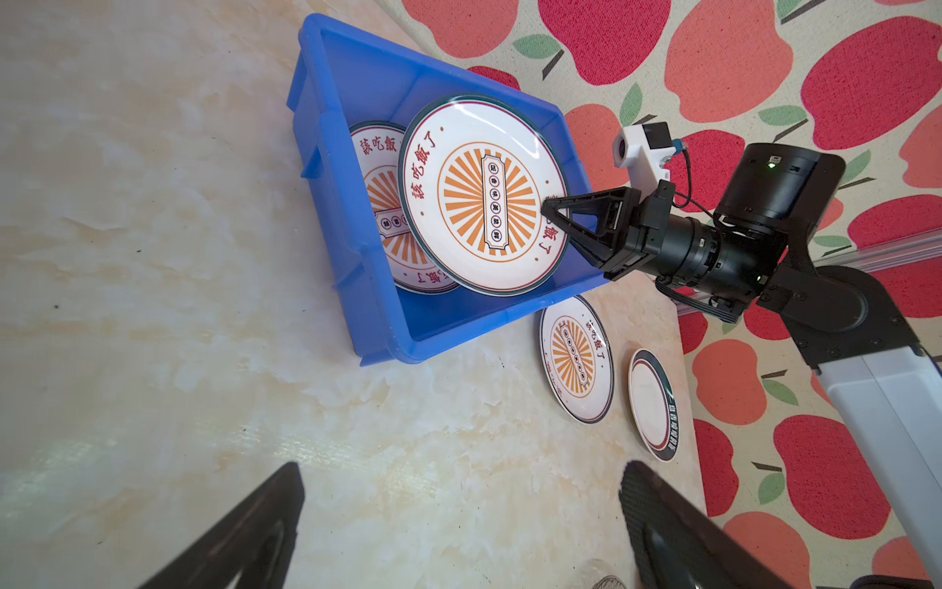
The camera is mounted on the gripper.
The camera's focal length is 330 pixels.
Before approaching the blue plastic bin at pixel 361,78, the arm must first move 0.09 m left and 0.11 m up.
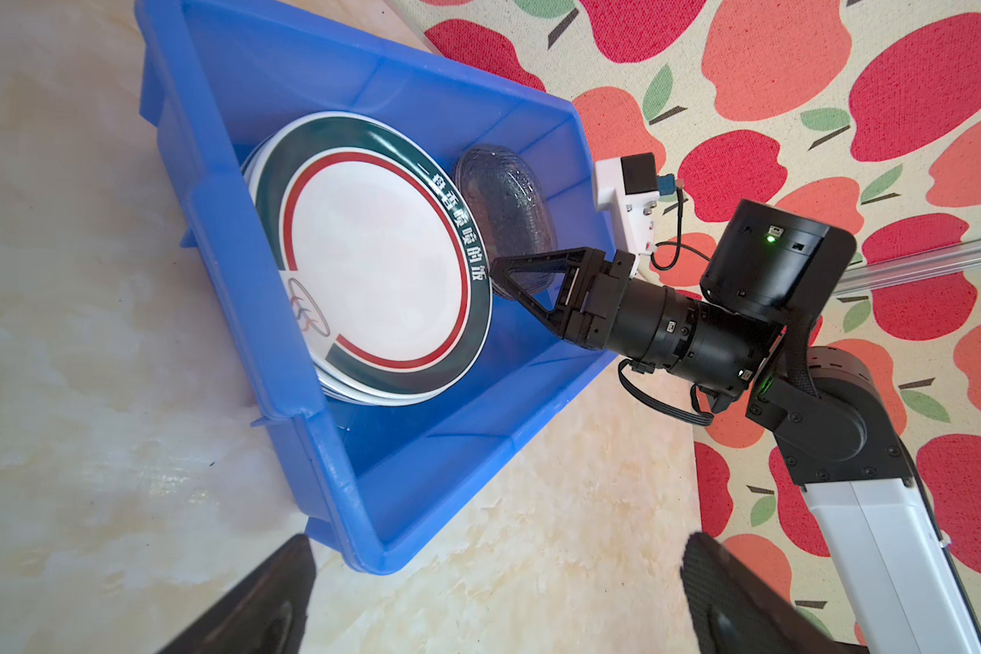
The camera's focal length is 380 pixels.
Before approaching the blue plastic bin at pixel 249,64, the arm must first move 0.12 m left and 0.11 m up.
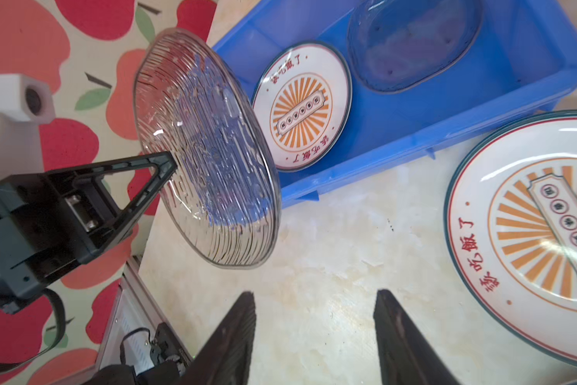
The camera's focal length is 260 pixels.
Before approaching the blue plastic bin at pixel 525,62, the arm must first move 0.18 m right and 0.06 m up.
